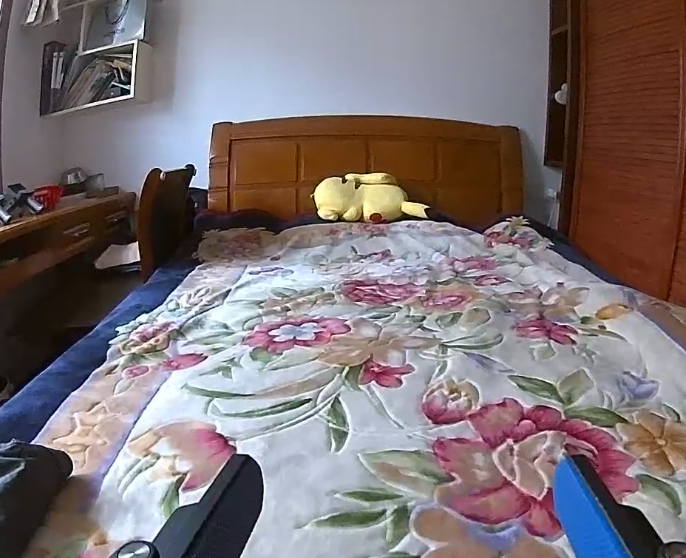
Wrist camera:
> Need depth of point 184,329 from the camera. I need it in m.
0.96 metres
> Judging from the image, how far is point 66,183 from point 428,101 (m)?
1.83 metres
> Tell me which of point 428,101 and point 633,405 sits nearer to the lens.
point 633,405
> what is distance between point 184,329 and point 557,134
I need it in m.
1.90 metres
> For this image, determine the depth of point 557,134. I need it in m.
1.98 metres
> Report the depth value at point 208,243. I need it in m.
1.70 metres
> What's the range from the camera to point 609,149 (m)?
1.45 metres
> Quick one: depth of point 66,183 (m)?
1.98 metres
